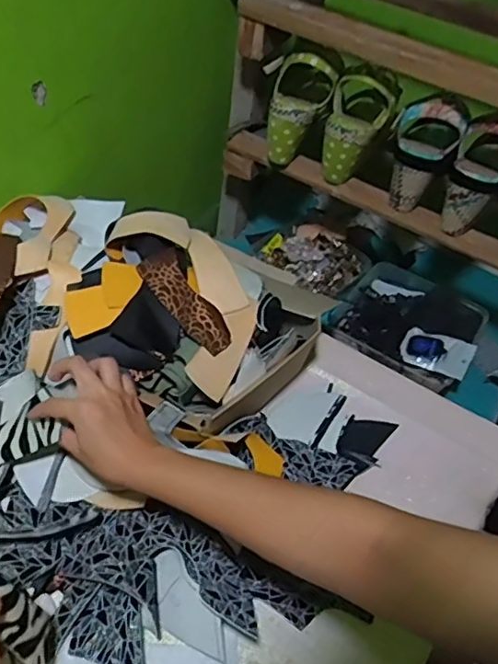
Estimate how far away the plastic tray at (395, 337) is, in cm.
93.1
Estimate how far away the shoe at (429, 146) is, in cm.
75.7
